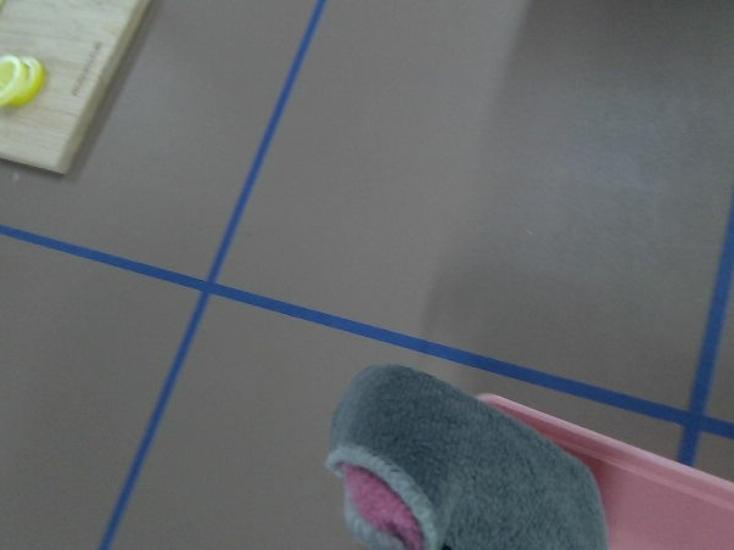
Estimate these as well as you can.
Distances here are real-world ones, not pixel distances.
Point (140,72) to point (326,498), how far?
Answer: 49.1 cm.
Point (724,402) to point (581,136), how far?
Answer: 22.1 cm.
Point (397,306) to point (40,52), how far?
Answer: 54.1 cm.
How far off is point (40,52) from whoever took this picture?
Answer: 66.4 cm.
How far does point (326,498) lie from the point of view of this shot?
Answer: 43.6 cm.
